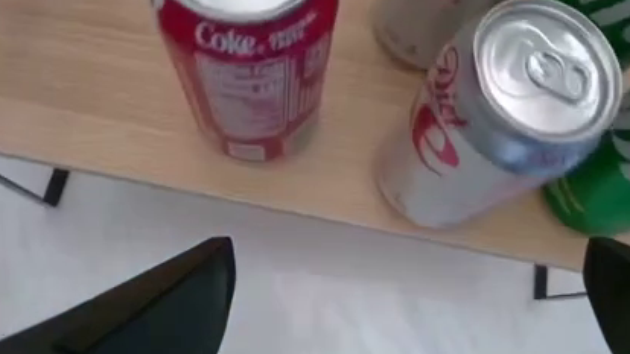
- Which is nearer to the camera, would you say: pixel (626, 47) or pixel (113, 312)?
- pixel (113, 312)
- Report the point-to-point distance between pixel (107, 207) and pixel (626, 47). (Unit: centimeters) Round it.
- 37 cm
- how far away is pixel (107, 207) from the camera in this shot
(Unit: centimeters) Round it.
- 40 cm
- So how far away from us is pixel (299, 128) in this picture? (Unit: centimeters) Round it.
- 23 cm
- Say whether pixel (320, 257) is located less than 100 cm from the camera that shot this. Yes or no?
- yes
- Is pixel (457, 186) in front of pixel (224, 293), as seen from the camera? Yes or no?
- no
